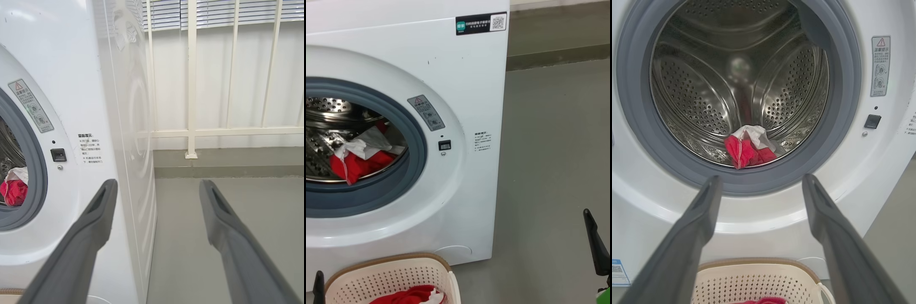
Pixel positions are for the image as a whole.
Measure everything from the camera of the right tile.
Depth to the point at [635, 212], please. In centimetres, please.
The depth is 34.5 centimetres.

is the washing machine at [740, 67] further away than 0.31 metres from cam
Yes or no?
Yes

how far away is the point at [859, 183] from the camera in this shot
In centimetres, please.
37.9 centimetres, roughly.

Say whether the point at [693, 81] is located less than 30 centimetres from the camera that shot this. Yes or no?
No

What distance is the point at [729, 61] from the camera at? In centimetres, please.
It's about 60.9 centimetres away.

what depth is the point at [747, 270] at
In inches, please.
Roughly 17.7 inches.

